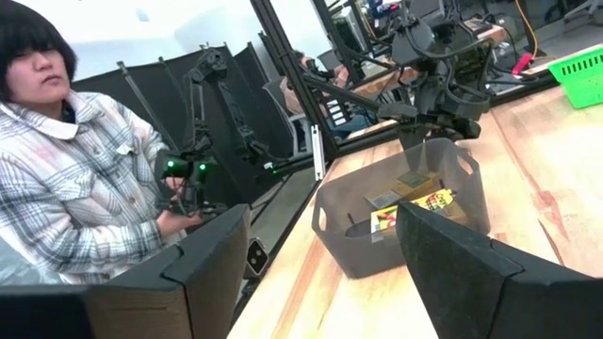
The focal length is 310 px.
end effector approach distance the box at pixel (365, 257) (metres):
0.198
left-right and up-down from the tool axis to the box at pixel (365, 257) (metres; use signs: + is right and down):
+0.065, +0.161
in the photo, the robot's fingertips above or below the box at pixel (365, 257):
above
